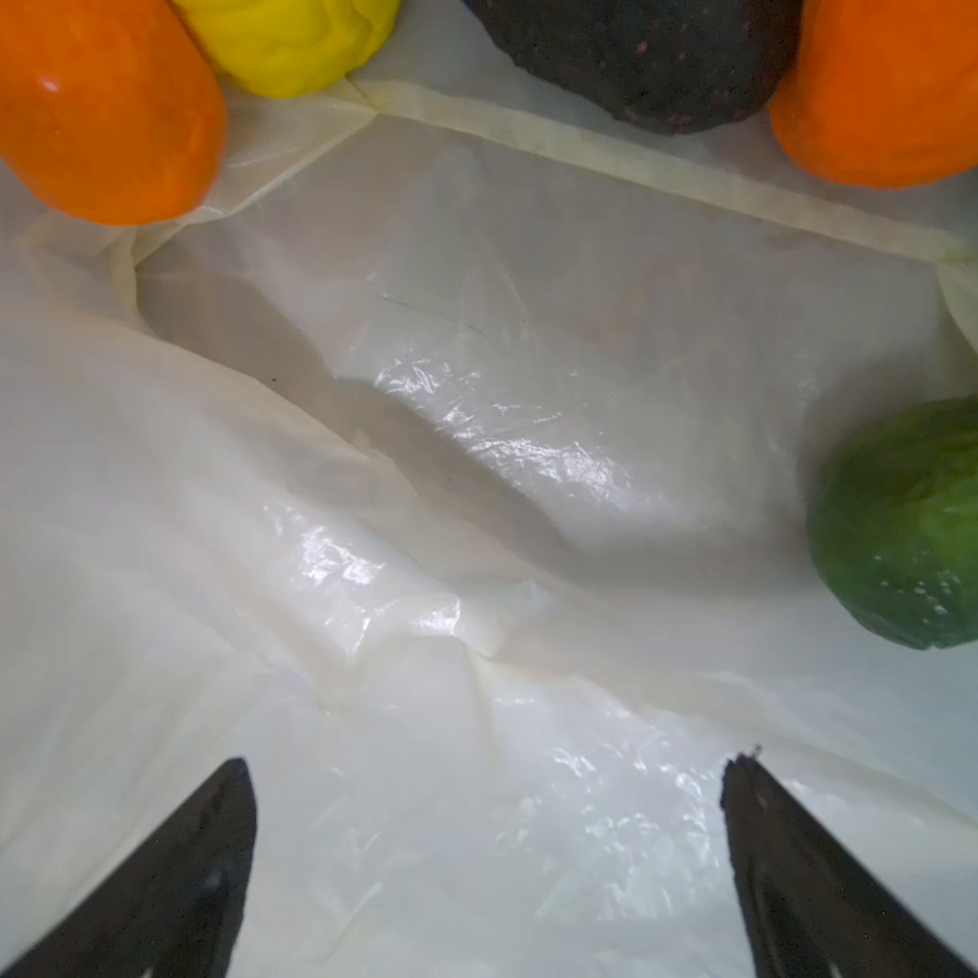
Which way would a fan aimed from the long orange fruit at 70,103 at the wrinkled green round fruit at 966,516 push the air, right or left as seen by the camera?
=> right
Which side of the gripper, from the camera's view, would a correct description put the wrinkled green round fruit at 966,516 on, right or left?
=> right
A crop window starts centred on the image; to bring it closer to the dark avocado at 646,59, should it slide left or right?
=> right
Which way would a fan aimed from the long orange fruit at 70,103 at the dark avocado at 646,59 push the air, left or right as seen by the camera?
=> right
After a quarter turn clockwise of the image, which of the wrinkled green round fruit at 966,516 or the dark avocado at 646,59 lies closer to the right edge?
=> the dark avocado
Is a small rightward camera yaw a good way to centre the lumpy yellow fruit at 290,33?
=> no
